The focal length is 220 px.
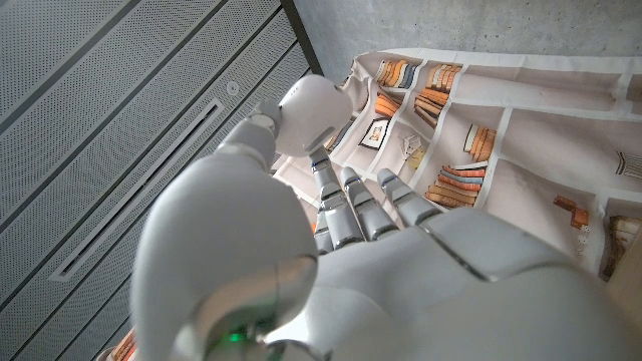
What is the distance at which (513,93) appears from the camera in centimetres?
63.4

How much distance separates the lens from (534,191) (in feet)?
1.657

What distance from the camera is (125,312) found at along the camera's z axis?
148.8 cm

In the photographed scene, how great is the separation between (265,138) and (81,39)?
128.7cm

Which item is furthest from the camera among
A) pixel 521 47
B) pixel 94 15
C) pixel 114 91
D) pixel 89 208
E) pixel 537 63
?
pixel 89 208

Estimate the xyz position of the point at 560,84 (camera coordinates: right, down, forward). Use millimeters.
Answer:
(654, -248, 596)

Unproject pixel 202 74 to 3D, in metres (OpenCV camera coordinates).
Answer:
(-0.602, -0.542, 1.183)

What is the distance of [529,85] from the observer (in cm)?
62.4

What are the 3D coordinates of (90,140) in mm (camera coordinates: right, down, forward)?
(-1022, -188, 1014)

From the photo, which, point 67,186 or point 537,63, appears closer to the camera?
point 537,63

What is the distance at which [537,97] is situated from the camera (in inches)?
23.63

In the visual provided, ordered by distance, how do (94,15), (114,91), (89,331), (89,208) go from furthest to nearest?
(89,331)
(89,208)
(114,91)
(94,15)

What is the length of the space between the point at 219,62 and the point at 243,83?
0.164 metres

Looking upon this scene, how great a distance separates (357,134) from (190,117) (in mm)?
963

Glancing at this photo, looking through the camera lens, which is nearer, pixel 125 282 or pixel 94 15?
pixel 94 15

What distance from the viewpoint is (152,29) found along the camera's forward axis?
3.246ft

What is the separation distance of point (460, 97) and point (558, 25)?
284 millimetres

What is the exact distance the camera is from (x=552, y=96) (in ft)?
1.920

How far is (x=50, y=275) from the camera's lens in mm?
1132

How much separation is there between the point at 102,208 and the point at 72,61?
633 millimetres

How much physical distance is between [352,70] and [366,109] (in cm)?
24.0

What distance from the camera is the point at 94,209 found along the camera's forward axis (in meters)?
1.131

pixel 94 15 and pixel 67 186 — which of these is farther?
pixel 67 186
